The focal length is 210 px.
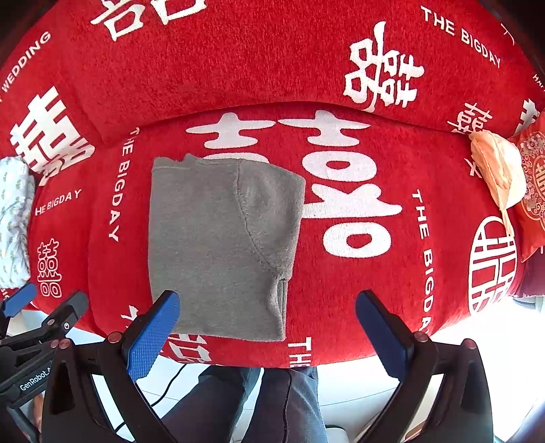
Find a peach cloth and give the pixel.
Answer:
(497, 170)

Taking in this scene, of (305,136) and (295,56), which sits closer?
(295,56)

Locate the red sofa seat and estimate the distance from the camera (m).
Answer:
(392, 300), 0.298 m

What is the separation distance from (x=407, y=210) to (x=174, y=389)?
1233 mm

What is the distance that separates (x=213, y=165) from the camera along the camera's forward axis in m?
0.31

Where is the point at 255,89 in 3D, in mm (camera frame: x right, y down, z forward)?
(-21, -244, 298)

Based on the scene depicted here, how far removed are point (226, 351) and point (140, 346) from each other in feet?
0.97

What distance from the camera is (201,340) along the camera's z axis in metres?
0.32

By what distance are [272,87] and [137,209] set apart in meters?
0.33

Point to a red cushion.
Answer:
(535, 191)

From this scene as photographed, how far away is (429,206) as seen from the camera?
1.098 feet

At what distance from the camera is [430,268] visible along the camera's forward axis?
31.0 centimetres

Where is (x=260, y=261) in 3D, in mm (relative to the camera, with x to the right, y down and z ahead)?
(-10, 38, 272)

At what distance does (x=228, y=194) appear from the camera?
292 mm

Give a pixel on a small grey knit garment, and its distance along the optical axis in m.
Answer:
(221, 239), 0.280 m

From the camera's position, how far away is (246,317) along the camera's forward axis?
269mm

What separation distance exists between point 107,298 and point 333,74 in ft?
2.00

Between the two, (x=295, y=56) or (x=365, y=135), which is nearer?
(x=295, y=56)

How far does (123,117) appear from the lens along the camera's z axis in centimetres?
32.6

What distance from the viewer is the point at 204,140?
36.9 centimetres
